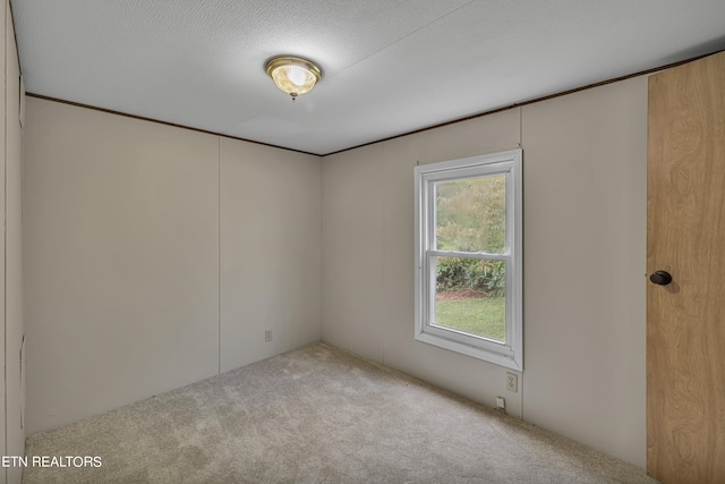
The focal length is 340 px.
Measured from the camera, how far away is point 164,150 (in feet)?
8.86

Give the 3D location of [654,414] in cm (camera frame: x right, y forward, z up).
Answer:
(151, 176, -89)

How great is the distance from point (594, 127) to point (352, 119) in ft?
5.25

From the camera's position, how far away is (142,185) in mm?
2584

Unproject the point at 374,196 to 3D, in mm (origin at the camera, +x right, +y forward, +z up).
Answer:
(116, 3328, 443)

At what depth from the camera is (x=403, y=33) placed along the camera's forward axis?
150 centimetres

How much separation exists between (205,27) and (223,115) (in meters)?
1.16

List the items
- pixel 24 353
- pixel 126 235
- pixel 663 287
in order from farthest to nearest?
pixel 126 235, pixel 24 353, pixel 663 287

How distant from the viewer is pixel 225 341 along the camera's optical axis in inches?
123

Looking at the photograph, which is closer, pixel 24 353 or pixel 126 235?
pixel 24 353

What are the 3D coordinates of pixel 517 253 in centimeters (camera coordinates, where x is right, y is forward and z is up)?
(108, 237, -8)

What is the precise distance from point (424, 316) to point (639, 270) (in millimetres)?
1564

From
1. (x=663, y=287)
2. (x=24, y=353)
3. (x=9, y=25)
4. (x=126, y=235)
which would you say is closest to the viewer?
(x=9, y=25)

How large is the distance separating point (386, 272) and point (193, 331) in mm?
1773

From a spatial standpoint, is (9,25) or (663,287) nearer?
(9,25)

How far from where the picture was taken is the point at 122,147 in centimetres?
249

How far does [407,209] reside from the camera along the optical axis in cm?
306

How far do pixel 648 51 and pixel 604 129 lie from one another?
43 cm

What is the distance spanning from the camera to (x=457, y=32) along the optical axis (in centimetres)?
149

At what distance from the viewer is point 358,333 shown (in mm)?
3514

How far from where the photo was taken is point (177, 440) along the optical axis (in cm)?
213

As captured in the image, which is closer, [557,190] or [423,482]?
[423,482]

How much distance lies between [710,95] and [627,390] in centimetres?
156
